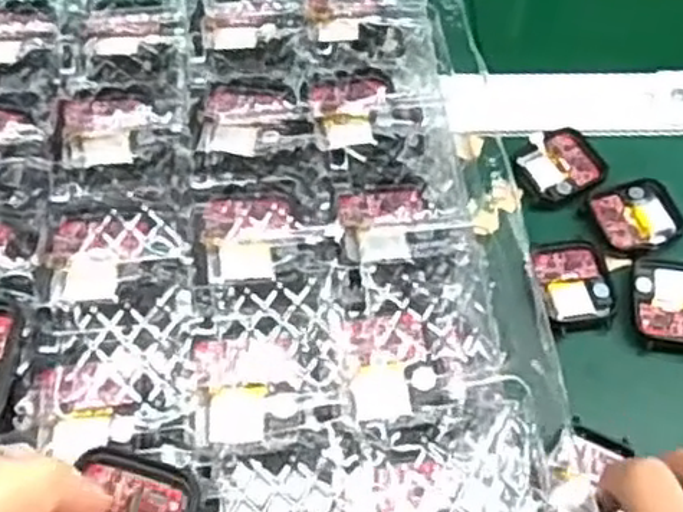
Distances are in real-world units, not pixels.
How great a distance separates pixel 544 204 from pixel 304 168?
168 mm

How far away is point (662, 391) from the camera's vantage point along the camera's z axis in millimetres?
401

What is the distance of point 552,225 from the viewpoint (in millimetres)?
440

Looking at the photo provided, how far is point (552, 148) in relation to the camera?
1.496 feet

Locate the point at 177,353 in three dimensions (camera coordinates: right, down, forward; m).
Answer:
(-0.052, 0.030, 0.290)

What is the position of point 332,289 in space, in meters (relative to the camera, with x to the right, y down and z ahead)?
(-0.003, 0.011, 0.297)

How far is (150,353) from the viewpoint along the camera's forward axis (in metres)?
0.290

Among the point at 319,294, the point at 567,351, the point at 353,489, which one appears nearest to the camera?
the point at 353,489

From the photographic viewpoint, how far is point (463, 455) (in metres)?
0.270

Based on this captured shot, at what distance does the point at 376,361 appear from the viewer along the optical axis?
11.33 inches

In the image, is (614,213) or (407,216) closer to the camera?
(407,216)

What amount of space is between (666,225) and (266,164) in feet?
0.711

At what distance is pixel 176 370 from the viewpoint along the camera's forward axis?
289mm

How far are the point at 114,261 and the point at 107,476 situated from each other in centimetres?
7.4

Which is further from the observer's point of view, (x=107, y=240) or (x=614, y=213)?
(x=614, y=213)

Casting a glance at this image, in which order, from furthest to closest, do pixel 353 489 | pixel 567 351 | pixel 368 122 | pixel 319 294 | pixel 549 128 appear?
1. pixel 549 128
2. pixel 567 351
3. pixel 368 122
4. pixel 319 294
5. pixel 353 489

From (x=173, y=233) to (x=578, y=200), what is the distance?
22.3 centimetres

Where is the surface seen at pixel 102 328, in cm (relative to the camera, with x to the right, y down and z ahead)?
(-7.6, 2.3, 29.2)

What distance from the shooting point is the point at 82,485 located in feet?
0.781

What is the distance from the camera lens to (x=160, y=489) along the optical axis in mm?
265

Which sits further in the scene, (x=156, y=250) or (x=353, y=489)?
(x=156, y=250)

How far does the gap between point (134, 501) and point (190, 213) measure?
0.100 meters

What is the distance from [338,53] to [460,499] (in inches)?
7.01
